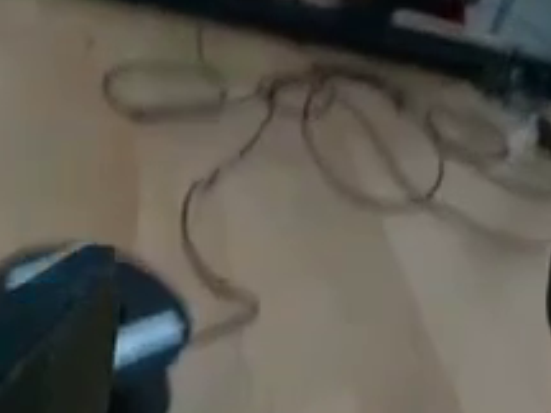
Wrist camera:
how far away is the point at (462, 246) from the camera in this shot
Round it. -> 18 in
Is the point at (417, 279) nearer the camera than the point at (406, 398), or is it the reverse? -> the point at (406, 398)
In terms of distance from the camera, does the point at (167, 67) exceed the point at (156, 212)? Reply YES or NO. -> YES
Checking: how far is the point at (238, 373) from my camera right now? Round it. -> 12 in
